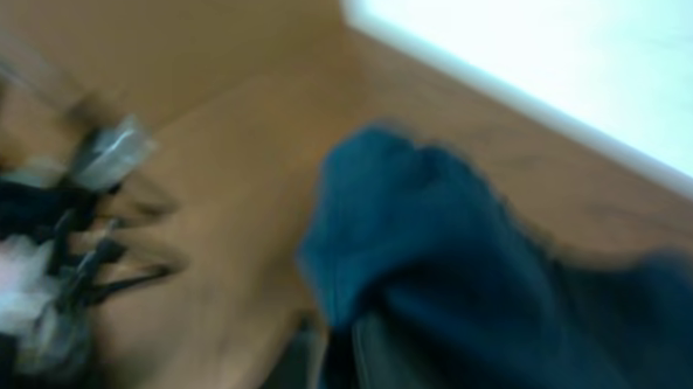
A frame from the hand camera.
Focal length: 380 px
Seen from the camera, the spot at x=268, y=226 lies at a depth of 23.1 in.
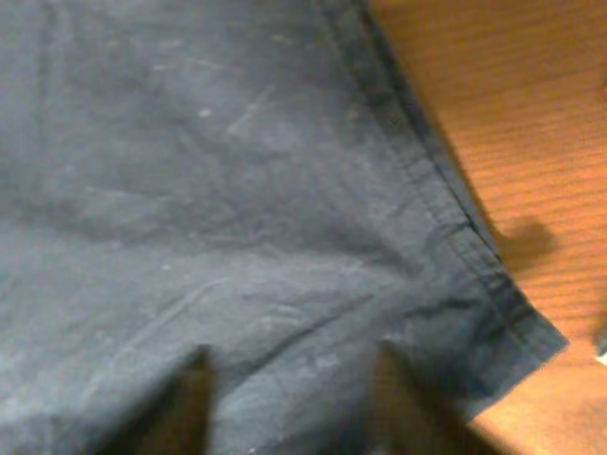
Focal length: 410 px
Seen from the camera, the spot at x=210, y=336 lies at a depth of 8.1 in.
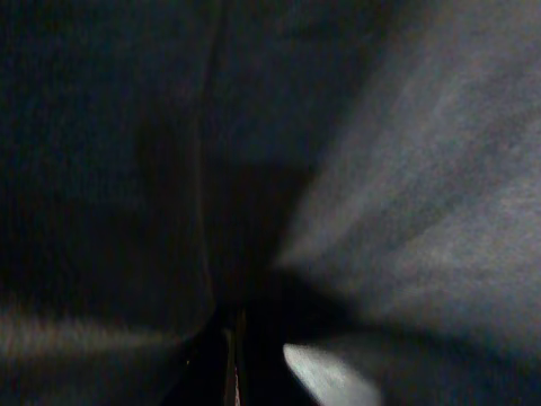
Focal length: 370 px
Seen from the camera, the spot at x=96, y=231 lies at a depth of 4.7 in.
